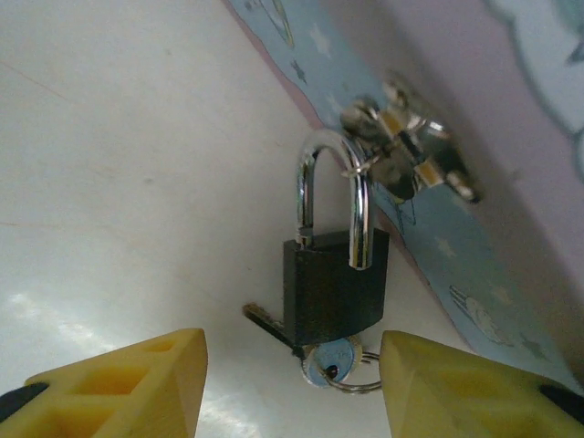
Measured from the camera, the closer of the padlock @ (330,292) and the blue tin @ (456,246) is the blue tin.
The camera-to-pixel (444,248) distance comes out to 8.1cm.
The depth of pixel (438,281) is 10.3cm.
